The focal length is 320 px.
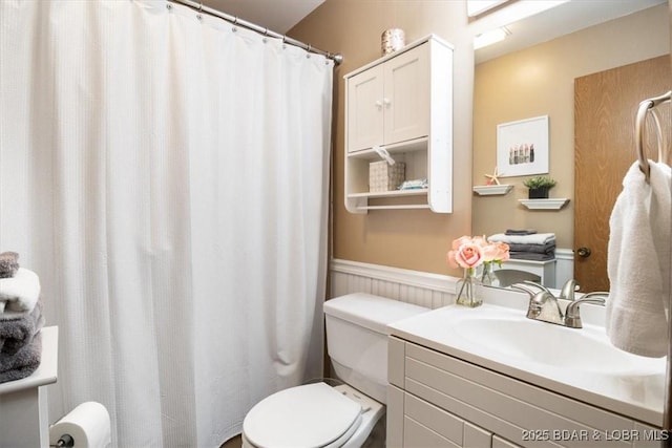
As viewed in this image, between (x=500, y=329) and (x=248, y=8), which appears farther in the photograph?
(x=248, y=8)

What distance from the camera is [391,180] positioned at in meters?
1.54

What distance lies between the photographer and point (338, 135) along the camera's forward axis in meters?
1.95

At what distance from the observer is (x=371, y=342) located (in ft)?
4.34

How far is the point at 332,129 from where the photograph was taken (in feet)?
6.56

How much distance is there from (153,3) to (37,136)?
2.26ft

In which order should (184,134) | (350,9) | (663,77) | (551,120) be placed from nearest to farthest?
1. (663,77)
2. (551,120)
3. (184,134)
4. (350,9)

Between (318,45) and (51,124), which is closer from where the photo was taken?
(51,124)

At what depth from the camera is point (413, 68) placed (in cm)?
136

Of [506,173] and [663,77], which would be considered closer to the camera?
[663,77]

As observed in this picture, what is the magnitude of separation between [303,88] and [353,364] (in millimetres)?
1432

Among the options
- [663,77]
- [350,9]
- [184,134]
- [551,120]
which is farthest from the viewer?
[350,9]

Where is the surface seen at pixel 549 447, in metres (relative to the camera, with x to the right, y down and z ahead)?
(0.47, 0.49, 0.71)

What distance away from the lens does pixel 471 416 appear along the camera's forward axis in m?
0.84

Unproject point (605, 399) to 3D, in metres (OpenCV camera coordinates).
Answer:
(0.54, 0.35, 0.65)

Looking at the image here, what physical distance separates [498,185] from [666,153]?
52cm

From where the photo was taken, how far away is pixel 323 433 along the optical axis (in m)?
1.11

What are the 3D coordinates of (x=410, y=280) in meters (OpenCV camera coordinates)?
(0.35, 0.27, 1.54)

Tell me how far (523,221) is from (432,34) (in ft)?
2.73

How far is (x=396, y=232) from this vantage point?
1.63 m

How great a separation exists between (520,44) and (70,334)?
1948 mm

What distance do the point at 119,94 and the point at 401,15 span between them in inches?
50.7

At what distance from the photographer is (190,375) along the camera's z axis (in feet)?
4.63
